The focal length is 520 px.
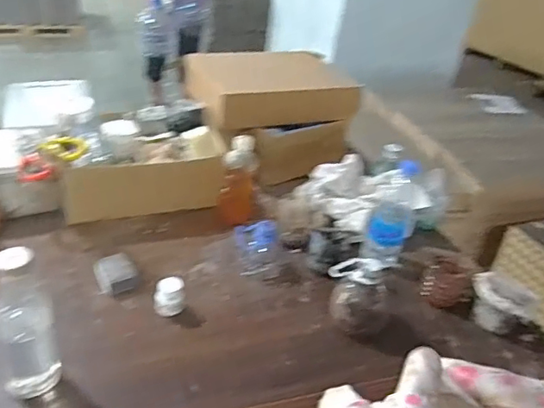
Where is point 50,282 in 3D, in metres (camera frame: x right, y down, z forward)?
(-0.351, 0.124, 0.813)

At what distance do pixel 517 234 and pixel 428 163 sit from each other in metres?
0.414

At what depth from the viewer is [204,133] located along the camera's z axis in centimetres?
101.0

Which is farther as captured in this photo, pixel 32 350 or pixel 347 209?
pixel 347 209

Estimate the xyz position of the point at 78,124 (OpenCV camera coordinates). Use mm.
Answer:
(-386, -159, 1026)

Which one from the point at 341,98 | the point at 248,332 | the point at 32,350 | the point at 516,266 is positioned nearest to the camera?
the point at 32,350

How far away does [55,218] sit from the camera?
1001 mm

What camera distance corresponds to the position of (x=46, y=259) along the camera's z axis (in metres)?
0.857

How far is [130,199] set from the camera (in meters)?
0.973

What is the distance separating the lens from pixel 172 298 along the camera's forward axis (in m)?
0.804

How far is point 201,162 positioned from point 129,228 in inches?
7.62

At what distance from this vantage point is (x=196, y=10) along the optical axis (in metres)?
2.699

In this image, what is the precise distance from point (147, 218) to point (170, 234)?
62 millimetres

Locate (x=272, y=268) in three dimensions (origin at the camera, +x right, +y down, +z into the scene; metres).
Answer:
(0.001, 0.115, 0.933)

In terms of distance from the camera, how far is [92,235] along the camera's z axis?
0.979 meters

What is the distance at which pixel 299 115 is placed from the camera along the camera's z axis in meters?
1.229

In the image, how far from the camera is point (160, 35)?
274.6 centimetres

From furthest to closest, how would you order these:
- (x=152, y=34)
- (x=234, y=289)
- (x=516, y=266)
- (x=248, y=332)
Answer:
(x=152, y=34)
(x=516, y=266)
(x=234, y=289)
(x=248, y=332)

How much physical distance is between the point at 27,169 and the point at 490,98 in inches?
76.30

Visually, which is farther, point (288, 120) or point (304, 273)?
point (288, 120)

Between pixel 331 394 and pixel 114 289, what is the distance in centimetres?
54.2

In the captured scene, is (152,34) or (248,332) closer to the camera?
(248,332)

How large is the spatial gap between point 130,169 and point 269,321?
1.241 ft
